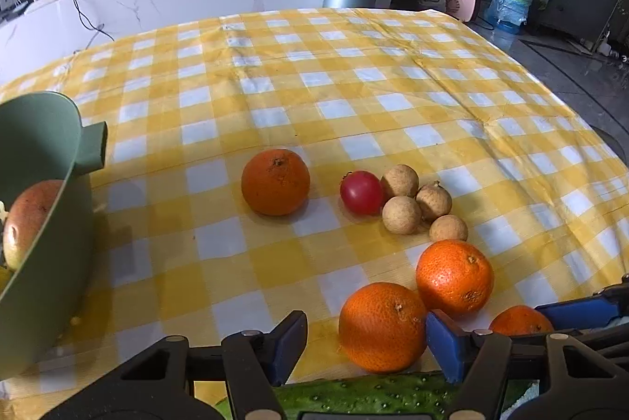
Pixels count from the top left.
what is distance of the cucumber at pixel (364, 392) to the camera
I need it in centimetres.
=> Approx. 13.7 centimetres.
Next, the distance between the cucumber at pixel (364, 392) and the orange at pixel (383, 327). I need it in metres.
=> Approx. 0.031 metres.
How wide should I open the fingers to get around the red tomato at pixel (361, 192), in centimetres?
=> Approx. 3.0 centimetres.
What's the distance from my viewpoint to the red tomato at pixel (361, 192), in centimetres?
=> Approx. 22.6 centimetres.
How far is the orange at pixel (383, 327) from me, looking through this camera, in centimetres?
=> Approx. 15.4 centimetres.
